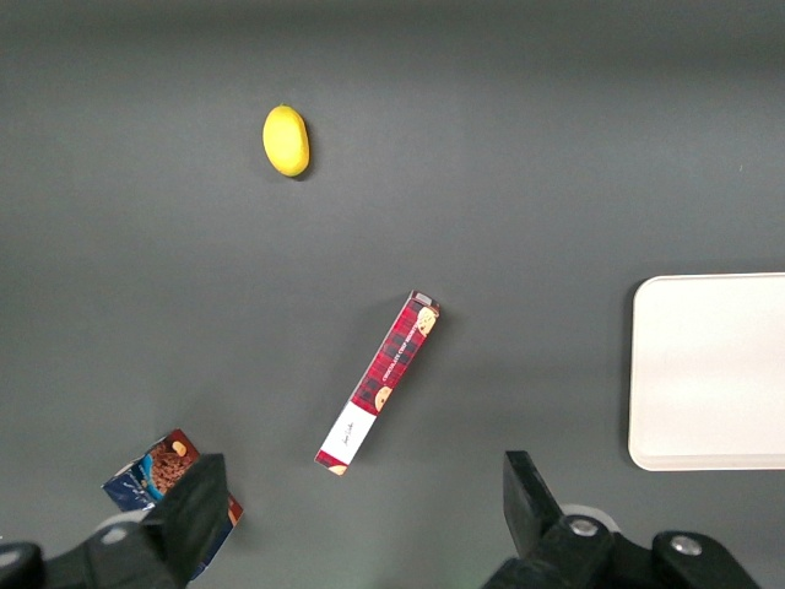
**How far must I push the gripper forward so the fingertips line up with the red box at (380, 381)?
Options: 38.7 centimetres | 21.0 centimetres**
38.7 centimetres

